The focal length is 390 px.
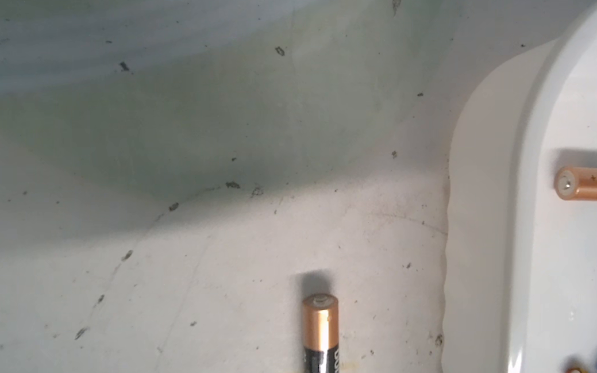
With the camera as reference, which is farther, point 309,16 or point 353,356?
point 353,356

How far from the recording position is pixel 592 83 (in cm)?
14.6

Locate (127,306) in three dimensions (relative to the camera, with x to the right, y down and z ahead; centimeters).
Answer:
(-5.9, 4.0, 15.5)

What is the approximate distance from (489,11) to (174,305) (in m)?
0.16

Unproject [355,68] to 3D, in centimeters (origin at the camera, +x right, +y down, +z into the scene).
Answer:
(2.2, -4.1, 14.3)

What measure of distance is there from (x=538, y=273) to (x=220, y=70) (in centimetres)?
15.5

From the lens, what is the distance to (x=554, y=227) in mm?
156

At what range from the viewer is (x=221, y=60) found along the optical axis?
141mm

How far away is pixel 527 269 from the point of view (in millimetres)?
89

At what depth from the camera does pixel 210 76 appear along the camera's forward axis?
0.465 ft

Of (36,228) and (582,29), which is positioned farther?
(36,228)

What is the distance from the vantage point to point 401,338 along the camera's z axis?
0.536 ft

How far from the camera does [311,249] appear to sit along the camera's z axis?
15.5cm

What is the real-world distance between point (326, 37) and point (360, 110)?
0.03 meters

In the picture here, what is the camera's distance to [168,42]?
0.14 metres

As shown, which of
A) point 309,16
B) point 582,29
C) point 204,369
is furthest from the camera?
point 204,369

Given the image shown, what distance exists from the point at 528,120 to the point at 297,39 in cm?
8.6

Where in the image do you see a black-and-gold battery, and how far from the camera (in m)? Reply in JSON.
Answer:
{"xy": [322, 363], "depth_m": 0.150}
